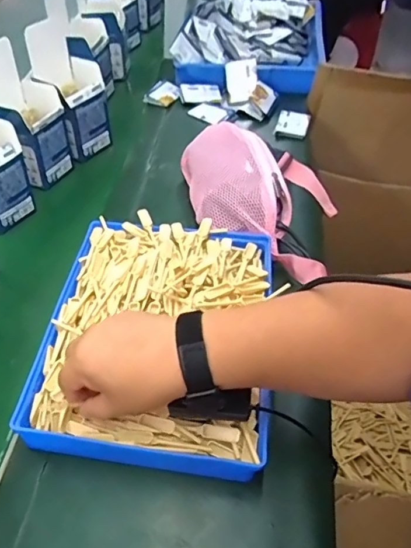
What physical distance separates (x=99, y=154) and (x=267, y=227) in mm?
388

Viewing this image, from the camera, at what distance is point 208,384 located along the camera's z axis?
0.349 metres

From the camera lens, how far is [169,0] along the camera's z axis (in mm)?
1057

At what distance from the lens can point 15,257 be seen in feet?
2.215

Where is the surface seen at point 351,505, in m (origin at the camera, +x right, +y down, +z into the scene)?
(0.186, 0.297, 0.575)

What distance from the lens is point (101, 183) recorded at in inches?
31.88

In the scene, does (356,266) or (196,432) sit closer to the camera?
(196,432)

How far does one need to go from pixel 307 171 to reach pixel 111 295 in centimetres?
42.1

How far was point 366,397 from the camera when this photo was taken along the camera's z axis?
1.220ft

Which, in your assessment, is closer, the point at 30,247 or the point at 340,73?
the point at 30,247

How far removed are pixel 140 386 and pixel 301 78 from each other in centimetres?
80.2

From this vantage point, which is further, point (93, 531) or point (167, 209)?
point (167, 209)

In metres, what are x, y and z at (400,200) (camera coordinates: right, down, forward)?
(0.373, -0.129, 1.018)

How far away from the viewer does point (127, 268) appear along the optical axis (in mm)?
538

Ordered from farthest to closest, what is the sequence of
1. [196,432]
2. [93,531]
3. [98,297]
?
[98,297]
[196,432]
[93,531]

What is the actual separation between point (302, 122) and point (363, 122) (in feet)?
0.429

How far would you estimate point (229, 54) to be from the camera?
3.268 ft

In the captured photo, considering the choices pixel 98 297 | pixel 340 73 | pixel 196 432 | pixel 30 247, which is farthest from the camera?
pixel 340 73

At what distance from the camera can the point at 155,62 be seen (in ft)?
4.074

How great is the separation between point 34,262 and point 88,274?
6.40 inches

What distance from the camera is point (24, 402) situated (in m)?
0.409

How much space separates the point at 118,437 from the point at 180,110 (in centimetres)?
72.5

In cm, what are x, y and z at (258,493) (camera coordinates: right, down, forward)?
(4.8, 19.8, 39.7)
